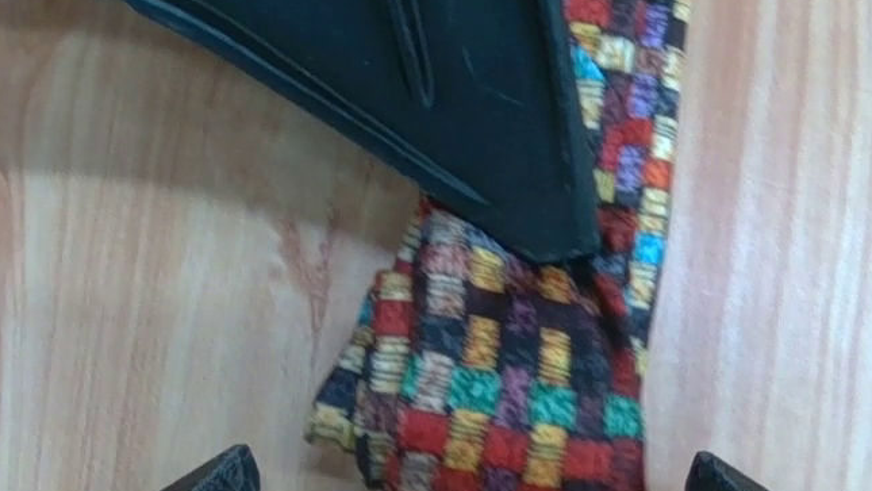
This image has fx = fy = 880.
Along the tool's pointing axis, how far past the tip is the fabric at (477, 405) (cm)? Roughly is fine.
1 centimeter

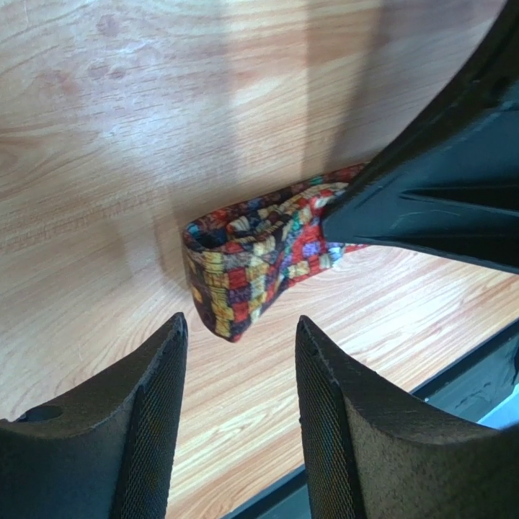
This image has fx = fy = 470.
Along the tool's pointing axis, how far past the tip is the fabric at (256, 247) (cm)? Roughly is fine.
2 centimeters

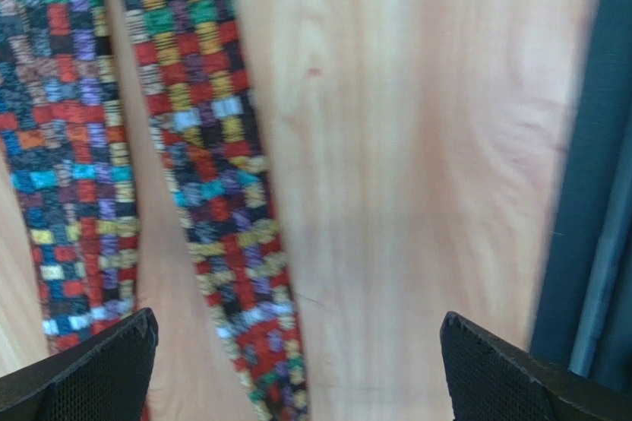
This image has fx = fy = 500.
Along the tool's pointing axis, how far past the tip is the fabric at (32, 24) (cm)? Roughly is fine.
8 centimeters

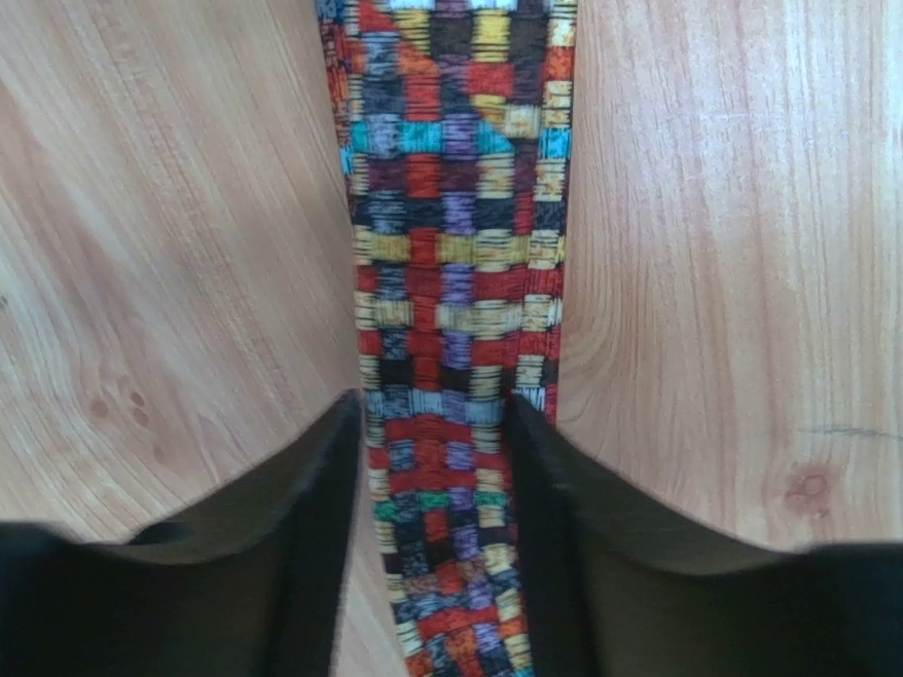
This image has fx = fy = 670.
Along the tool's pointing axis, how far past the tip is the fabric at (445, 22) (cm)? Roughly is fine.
3 centimeters

